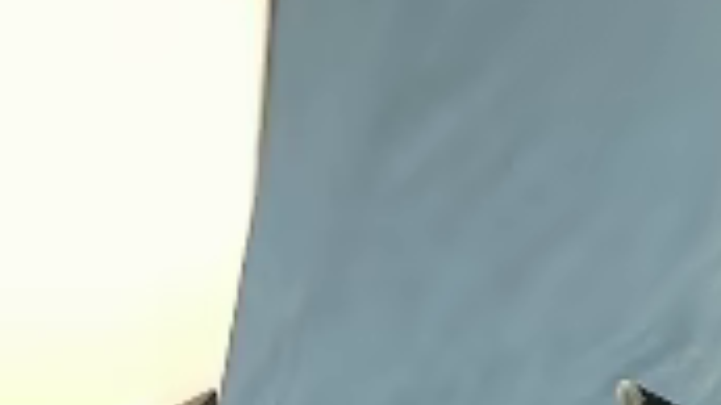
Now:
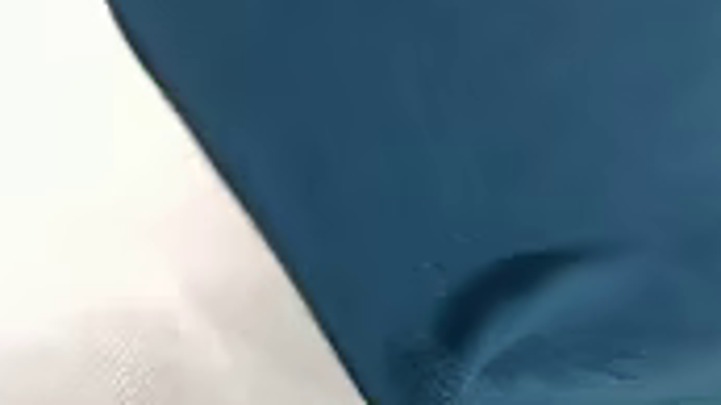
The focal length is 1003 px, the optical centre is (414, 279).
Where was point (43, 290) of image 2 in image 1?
[191, 373]
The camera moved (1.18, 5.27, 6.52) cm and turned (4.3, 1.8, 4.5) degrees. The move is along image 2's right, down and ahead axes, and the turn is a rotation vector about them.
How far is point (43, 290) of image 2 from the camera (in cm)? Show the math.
Same point in image 1: (191, 373)
Lens distortion: small
With the camera's turn undone = (191, 373) rotated by (-4.3, -1.8, -4.5) degrees = (166, 469)
Parallax in y = 469 - 290 = 179 px
Pixels from centre = 469 - 279 = 190 px
Depth = (focal length × move down - pixels from centre × move ahead) / parallax = (1003 × 5.27 - 190 × 6.52) / 179 = (5285.81 - 1238.8) / 179 = 4047.01 / 179 = 22.6 cm
